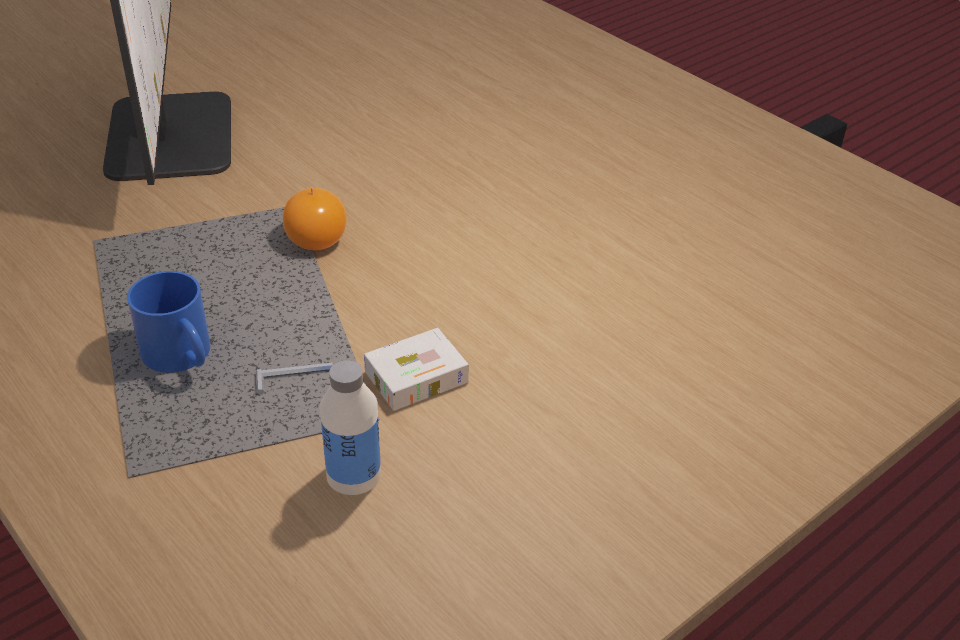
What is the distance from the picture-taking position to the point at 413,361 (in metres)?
1.18

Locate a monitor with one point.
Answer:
[183, 114]

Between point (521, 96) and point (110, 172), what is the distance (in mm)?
613

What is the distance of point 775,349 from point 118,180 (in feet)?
2.89

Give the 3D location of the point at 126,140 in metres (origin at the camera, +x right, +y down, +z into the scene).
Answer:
(-0.495, -0.251, 1.542)

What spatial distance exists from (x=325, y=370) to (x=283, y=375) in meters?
0.04

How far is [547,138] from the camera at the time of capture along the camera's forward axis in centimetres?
159.1

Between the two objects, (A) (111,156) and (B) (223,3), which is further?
(B) (223,3)

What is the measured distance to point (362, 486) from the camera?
1.07m

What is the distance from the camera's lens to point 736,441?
44.78 inches

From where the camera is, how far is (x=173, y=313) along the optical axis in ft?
3.76

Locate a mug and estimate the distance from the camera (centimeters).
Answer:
[170,331], 115.8 centimeters

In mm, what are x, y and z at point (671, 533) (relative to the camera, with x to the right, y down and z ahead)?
(181, 202, 1043)

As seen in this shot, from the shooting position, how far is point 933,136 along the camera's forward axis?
3.12 meters

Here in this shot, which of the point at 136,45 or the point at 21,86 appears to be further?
the point at 21,86

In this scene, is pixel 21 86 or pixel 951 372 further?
pixel 21 86

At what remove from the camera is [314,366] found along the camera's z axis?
3.924 feet

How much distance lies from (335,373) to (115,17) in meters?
0.49

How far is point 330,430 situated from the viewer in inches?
40.15
